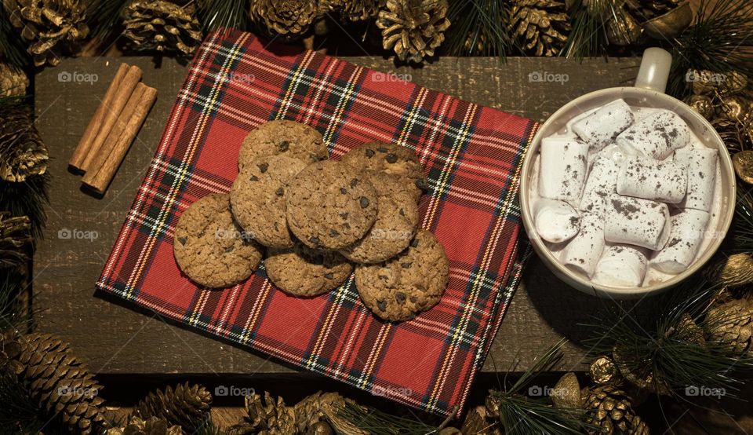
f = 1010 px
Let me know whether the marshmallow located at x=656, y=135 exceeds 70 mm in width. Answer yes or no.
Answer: no
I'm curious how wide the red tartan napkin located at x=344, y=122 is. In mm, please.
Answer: 193 mm
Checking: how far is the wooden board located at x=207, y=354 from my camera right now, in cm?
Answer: 67.3 cm
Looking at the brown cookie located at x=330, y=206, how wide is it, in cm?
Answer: 5.5 cm
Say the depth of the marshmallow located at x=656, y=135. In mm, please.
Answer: 607 mm
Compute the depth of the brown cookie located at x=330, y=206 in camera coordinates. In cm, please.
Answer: 61.4 cm
